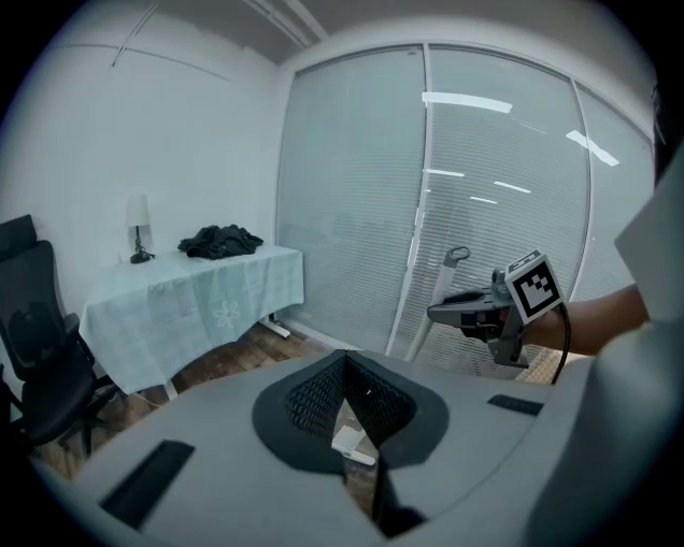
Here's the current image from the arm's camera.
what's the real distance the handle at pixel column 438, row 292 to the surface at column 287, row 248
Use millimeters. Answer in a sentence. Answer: The distance separating the handle at pixel column 438, row 292 and the surface at column 287, row 248 is roughly 1155 mm.
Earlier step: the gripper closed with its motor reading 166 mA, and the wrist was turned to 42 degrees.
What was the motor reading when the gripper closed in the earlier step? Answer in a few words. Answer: 166 mA
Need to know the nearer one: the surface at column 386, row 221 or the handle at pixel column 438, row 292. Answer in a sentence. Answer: Measured from the camera, the closer of the surface at column 386, row 221 and the handle at pixel column 438, row 292 is the handle at pixel column 438, row 292.
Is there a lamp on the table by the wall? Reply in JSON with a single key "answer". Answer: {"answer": "yes"}
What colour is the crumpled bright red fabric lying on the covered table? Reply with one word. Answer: Black
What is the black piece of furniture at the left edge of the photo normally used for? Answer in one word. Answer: Sitting
